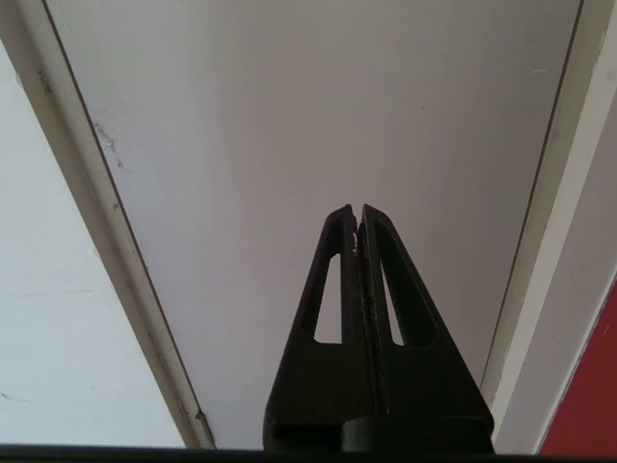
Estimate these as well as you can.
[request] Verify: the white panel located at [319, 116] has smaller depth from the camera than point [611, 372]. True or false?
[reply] True
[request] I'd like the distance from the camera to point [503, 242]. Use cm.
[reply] Approx. 58.9 centimeters
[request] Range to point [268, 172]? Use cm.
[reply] Approx. 52.2 centimeters
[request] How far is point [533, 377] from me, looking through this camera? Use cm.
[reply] Approx. 69.7 centimeters
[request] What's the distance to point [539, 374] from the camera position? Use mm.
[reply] Approx. 693 millimeters
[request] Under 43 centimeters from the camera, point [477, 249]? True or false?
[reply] False
